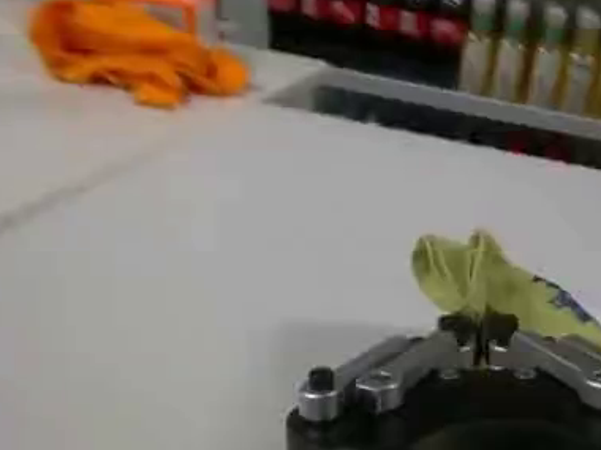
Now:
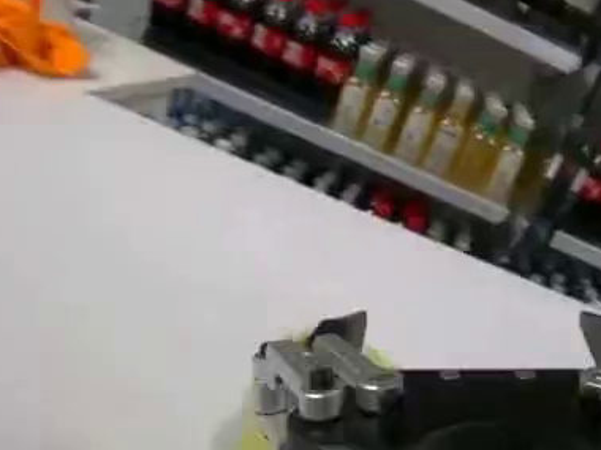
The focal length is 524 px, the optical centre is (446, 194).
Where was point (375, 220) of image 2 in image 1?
[555, 165]
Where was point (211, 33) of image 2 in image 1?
[328, 26]
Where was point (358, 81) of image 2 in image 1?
[476, 35]
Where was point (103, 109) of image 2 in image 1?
[278, 114]
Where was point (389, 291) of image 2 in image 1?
out of view
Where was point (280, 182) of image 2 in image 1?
[453, 147]
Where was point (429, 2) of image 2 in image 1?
out of view
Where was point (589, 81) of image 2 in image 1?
out of view
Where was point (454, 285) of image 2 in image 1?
out of view
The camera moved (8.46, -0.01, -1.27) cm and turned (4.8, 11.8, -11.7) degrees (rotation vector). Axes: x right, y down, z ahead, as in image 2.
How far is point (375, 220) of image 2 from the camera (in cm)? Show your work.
In image 1: (555, 165)
Lens distortion: small
With the camera's turn undone = (555, 165) rotated by (-4.8, -11.8, 11.7) degrees = (445, 220)
Shift in x = 445 − 375 = 70 px
Pixels from centre = 445 − 446 = -1 px
Depth = (focal length × move right − pixels from centre × move ahead) ÷ shift = (524 × 8.46 − (-1) × (-1.27)) ÷ 70 = (4433.04 − 1.27) ÷ 70 = 4431.77 ÷ 70 = 63.3 cm
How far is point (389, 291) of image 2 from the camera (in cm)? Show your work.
In image 1: out of view, so can't triangulate
Estimated depth ≈ 49.2 cm
